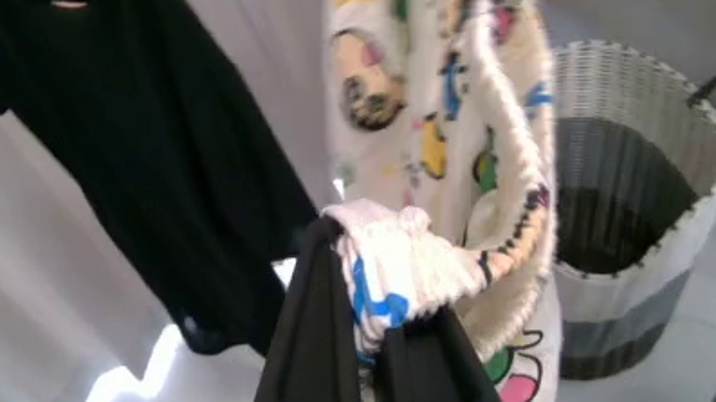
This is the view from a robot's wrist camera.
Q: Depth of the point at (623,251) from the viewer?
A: I'd say 114.8 cm.
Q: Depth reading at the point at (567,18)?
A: Its depth is about 162.8 cm.
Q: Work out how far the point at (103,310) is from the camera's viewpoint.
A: 114.1 cm.
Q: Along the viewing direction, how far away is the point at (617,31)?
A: Close to 154.9 cm.
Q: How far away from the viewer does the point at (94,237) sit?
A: About 110.0 cm from the camera.
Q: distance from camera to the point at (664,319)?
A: 91.8 cm.
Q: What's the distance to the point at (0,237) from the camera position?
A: Approximately 96.7 cm.
